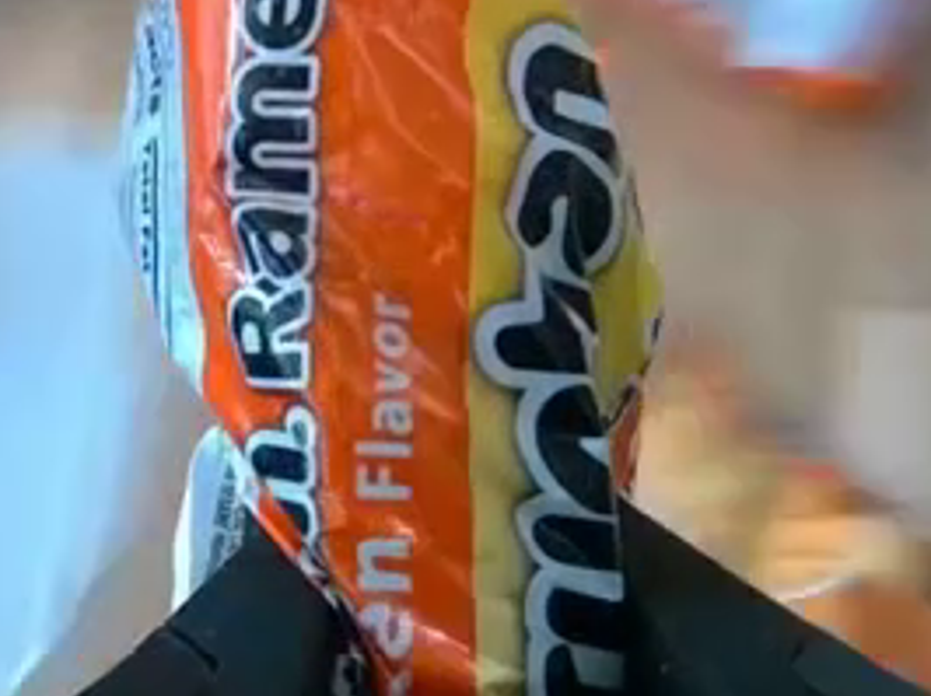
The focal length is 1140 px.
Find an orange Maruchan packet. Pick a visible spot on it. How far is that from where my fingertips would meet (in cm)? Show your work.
Where the fingertips would meet: pixel (469, 541), depth ≈ 11.0 cm
Orange Maruchan packet: pixel (376, 204), depth ≈ 8.1 cm
Ahead = object depth - fingertip depth = 8.1 - 11.0 = -2.9 cm
Right of the fingertips ≈ -0.9 cm
Down from the fingertips ≈ -2.9 cm
Straight-line distance = √(ahead² + right² + down²) = √((-2.9)² + (-0.9)² + (-2.9)²) = 4.2 cm
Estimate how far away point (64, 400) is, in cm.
34.0
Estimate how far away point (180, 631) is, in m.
0.074
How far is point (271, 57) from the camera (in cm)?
8.4
